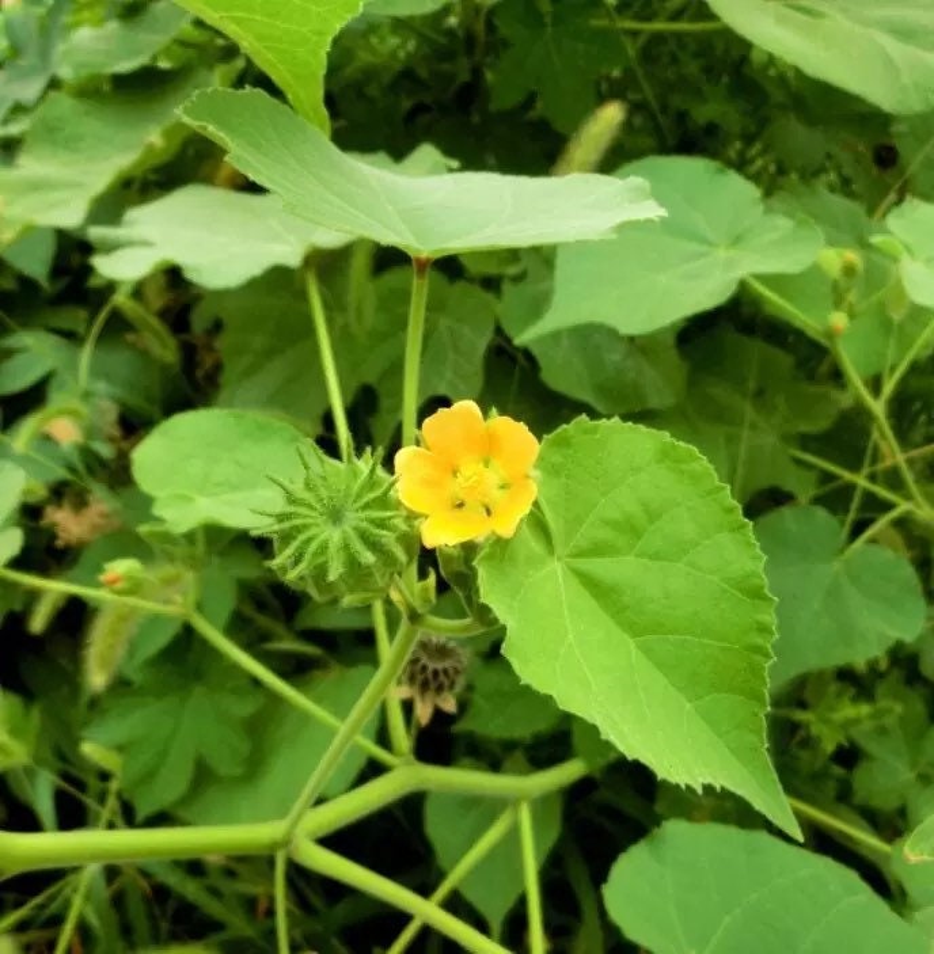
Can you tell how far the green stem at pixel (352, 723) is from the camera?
Approximately 0.311 m.
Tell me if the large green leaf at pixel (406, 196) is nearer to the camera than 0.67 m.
Yes.
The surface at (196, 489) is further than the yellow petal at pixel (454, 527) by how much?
Approximately 0.092 m.
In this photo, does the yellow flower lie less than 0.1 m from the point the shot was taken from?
No.
